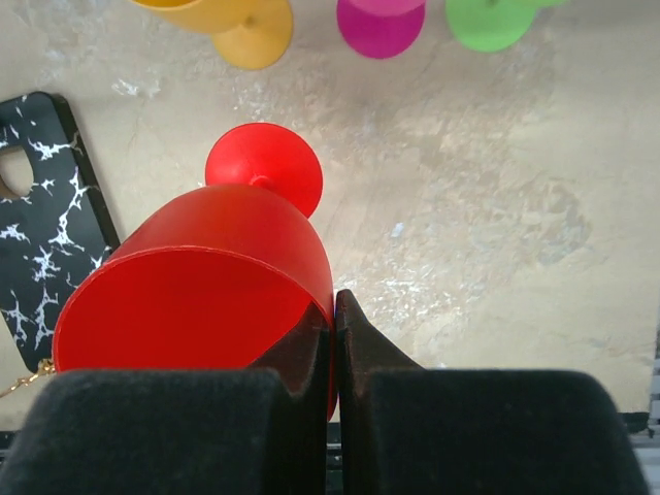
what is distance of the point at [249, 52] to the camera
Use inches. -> 13.9 in.
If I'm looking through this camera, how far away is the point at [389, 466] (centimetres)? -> 3.1 cm.
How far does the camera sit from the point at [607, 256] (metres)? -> 0.377 m.
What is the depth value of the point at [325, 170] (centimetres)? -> 37.6 cm.
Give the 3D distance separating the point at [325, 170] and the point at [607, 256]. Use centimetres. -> 27.8 cm.
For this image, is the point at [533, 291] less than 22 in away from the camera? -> Yes.
